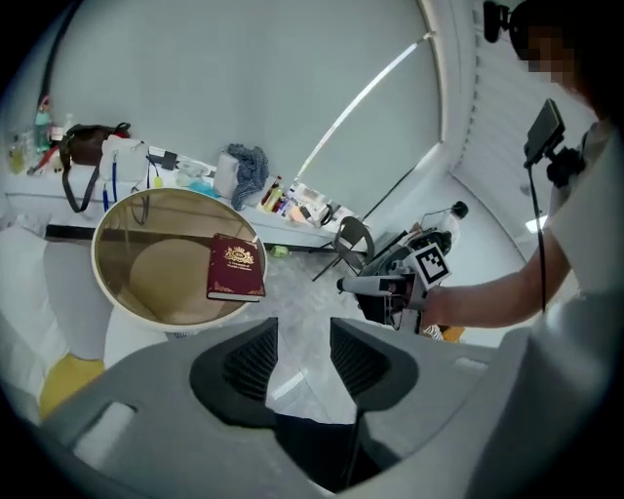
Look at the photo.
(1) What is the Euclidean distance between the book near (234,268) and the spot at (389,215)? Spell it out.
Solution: Two thousand five hundred sixteen millimetres
